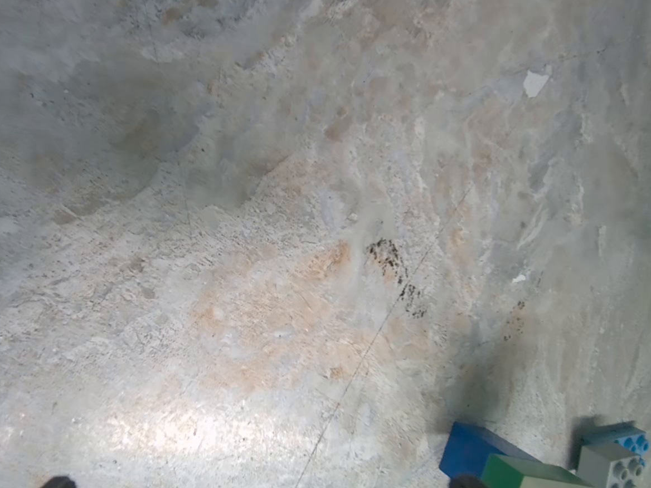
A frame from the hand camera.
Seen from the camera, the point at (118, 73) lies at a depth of 15.1 centimeters.
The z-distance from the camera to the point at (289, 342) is 19.8 centimeters.
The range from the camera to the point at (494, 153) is 25.3 centimeters.
